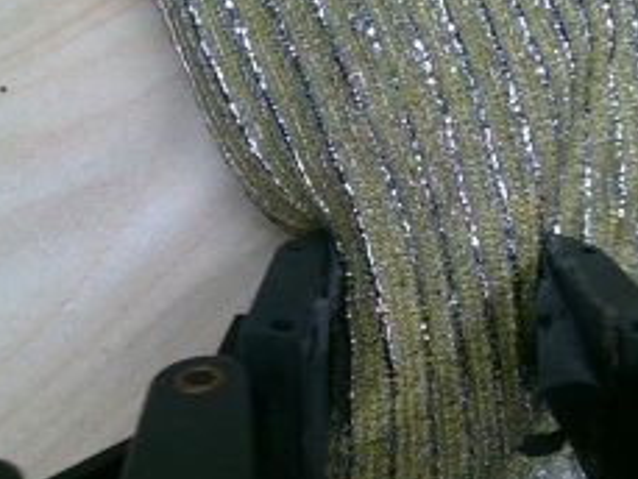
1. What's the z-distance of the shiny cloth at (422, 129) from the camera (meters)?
0.090 meters.
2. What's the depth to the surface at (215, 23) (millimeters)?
92 millimeters.
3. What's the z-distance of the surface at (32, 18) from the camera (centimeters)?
12.2 centimeters.
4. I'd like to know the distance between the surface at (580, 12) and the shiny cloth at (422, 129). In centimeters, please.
3.6 centimeters.
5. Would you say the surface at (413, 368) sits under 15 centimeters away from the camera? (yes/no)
Yes.
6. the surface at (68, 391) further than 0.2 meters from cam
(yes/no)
No.
